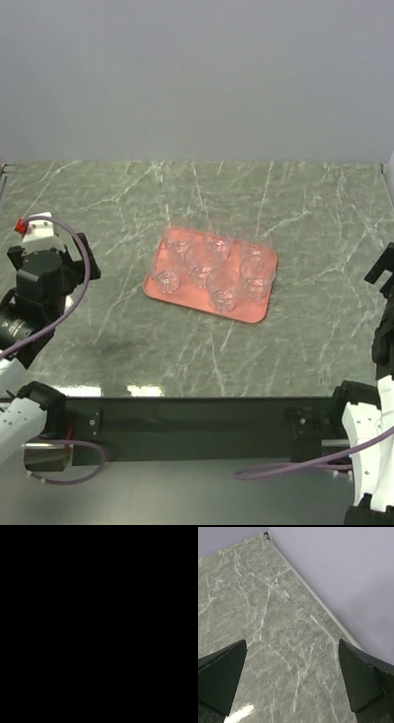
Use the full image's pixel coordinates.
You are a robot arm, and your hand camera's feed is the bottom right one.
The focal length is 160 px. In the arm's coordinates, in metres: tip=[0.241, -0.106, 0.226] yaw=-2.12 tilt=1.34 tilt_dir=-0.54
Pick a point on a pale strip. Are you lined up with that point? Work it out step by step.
Pale strip: pixel (325, 607)
Spot straight below the gripper: (302, 678)
Gap right in the image ≈ 0.062 m
Gap up in the image ≈ 0.182 m
Image right, in the arm's axes = (cos(yaw), sin(yaw)) = (cos(-2.12), sin(-2.12)) = (-0.522, -0.853)
Image up, in the arm's axes = (-sin(yaw), cos(yaw)) = (0.853, -0.522)
Move = gap right · image right + gap up · image up = 0.062 · (-0.522, -0.853) + 0.182 · (0.853, -0.522) = (0.123, -0.148) m
New position = tip + move = (0.241, -0.106) + (0.123, -0.148) = (0.364, -0.254) m
Distance to move = √(0.123² + (-0.148)²) = 0.192 m
Lined up (within 0.02 m)? 0.192 ≥ 0.02, so no
